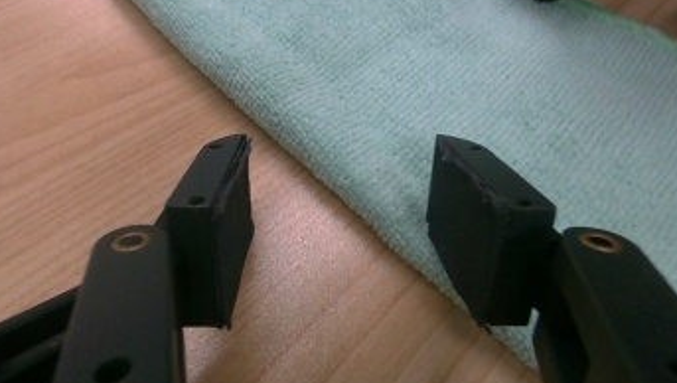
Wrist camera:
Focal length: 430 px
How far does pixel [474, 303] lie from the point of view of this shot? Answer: Close to 8.2 cm.
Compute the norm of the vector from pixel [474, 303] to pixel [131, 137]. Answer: 10.2 cm
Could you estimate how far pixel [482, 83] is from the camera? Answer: 13.0 cm from the camera.
